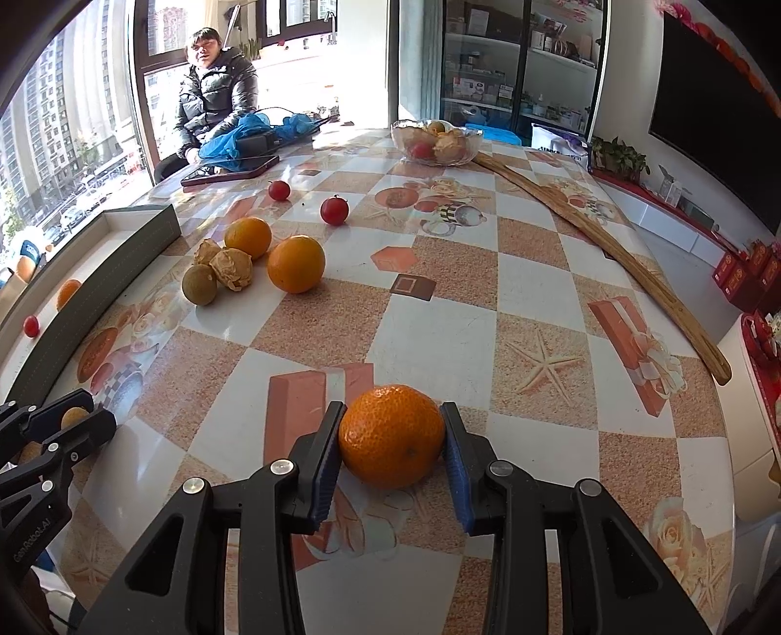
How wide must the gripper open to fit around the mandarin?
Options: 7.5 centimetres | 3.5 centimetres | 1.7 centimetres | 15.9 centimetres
3.5 centimetres
